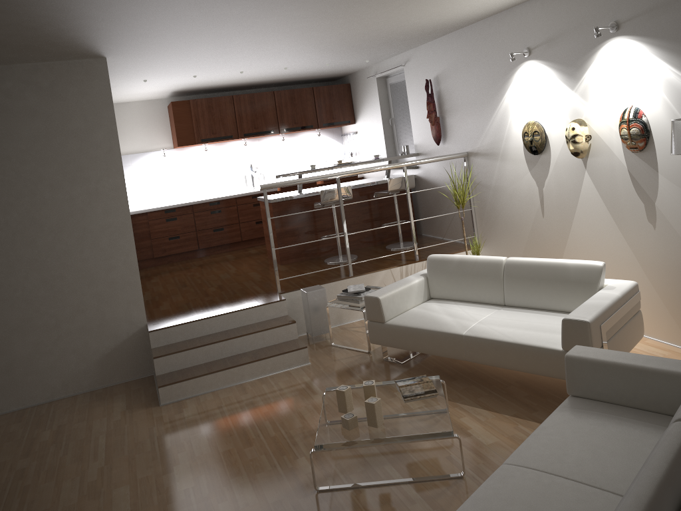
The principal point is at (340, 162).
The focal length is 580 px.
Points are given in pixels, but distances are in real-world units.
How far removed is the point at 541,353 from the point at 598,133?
1.91 metres

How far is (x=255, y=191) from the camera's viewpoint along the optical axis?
8.51 m

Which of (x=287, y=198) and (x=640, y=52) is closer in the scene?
(x=640, y=52)

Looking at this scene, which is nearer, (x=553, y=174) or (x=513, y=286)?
(x=513, y=286)

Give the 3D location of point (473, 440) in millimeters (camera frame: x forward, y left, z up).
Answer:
(3352, -764, -1598)

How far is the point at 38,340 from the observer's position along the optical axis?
4816 millimetres

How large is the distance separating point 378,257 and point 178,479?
3.03 m

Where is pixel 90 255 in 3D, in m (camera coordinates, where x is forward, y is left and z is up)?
(4.97, 2.14, -0.80)

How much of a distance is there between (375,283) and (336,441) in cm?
289

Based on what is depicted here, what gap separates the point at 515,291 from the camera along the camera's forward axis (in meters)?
4.36

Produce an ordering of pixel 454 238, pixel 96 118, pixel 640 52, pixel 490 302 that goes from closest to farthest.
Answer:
pixel 640 52 < pixel 490 302 < pixel 96 118 < pixel 454 238

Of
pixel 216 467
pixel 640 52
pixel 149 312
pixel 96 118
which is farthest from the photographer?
pixel 149 312

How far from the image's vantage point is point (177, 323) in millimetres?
5015

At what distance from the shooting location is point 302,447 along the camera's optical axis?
3.54 m

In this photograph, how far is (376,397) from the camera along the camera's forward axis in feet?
10.5

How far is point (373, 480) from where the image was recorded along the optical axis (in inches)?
122

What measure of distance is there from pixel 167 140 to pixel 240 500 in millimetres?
6334

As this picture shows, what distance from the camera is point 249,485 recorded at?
10.5ft

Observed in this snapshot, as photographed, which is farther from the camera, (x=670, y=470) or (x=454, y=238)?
(x=454, y=238)

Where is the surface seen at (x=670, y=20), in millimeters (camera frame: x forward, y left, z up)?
(3894, -2204, 949)

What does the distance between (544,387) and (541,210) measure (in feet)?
6.19

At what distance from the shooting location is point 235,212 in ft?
27.5

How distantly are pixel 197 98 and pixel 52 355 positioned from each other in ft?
15.6
